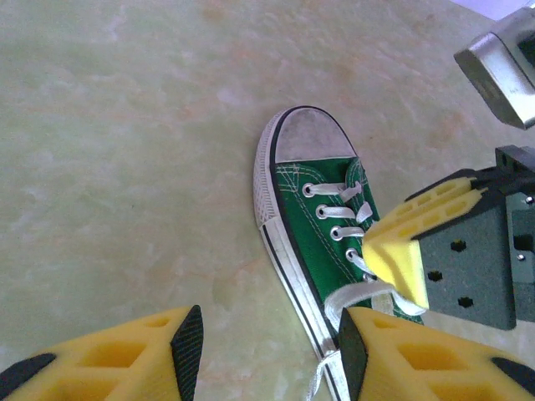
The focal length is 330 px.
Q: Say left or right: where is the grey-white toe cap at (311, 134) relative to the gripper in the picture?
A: right
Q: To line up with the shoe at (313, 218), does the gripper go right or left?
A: right
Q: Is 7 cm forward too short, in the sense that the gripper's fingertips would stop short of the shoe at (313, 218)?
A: yes
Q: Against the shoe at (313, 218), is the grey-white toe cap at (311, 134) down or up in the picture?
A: up
